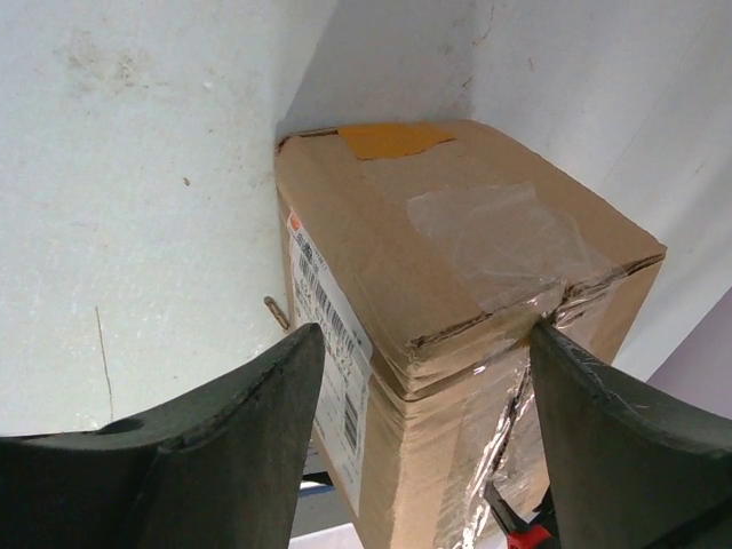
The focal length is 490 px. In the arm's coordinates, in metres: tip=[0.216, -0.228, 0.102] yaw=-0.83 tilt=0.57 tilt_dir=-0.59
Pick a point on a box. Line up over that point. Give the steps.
Box: pixel (437, 253)
Going straight down, the gripper lands at: (425, 334)
Gap right in the image ≈ 0.010 m
Gap up in the image ≈ 0.022 m
Image right, in the arm's axes = (cos(yaw), sin(yaw)) = (cos(-0.83), sin(-0.83)) = (0.675, -0.738)
Image up, in the arm's axes = (-sin(yaw), cos(yaw)) = (0.738, 0.675)
Move = gap right × image right + gap up × image up = 0.010 × (0.675, -0.738) + 0.022 × (0.738, 0.675) = (0.023, 0.007) m
New position = tip + move = (0.216, -0.228) + (0.023, 0.007) = (0.239, -0.221) m
Length of the move = √(0.023² + 0.007²) = 0.024 m
Lined up before moving (within 0.02 m)? 0.024 ≥ 0.02, so no
